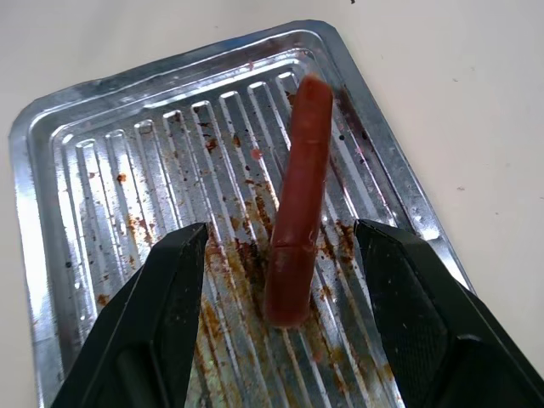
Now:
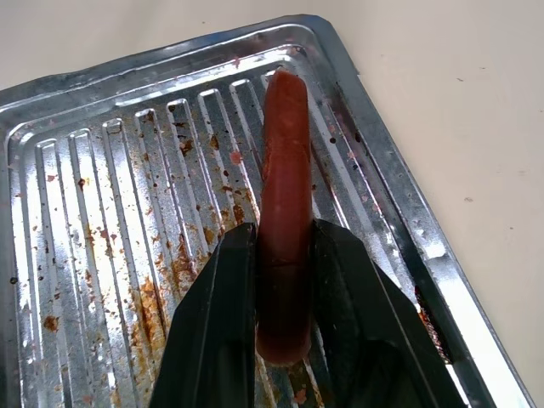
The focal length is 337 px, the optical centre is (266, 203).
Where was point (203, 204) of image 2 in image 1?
[229, 196]
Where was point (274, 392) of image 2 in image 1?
[295, 352]
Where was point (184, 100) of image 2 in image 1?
[207, 102]
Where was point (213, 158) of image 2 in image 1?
[236, 155]
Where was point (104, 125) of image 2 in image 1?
[137, 126]
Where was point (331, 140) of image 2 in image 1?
[340, 137]
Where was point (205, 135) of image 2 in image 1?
[227, 134]
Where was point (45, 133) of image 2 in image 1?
[84, 134]
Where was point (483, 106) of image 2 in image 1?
[475, 104]
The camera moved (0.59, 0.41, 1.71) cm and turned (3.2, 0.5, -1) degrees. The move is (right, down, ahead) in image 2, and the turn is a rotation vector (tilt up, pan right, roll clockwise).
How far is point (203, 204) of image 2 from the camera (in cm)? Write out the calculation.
In image 1: (229, 196)
Lens distortion: small
With the camera's turn undone = (229, 196) rotated by (-3.2, -0.5, 1) degrees = (226, 214)
Disparity in x = 226 - 203 = 23 px
Pixels from centre = 226 - 266 = -40 px
Depth = (focal length × move right - pixels from centre × move ahead) / disparity = (337 × 0.59 - (-40) × 1.71) / 23 = (198.83 - (-68.4)) / 23 = 267.23 / 23 = 11.6 cm
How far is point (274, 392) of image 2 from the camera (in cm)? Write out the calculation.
In image 1: (295, 352)
Lens distortion: small
With the camera's turn undone = (295, 352) rotated by (-3.2, -0.5, 1) degrees = (290, 375)
Disparity in y = 375 - 392 = -17 px
Pixels from centre = 375 - 203 = 172 px
Depth = (focal length × move down - pixels from centre × move ahead) / disparity = (337 × 0.41 - 172 × 1.71) / (-17) = (138.17 - 294.12) / (-17) = -155.95 / (-17) = 9.2 cm
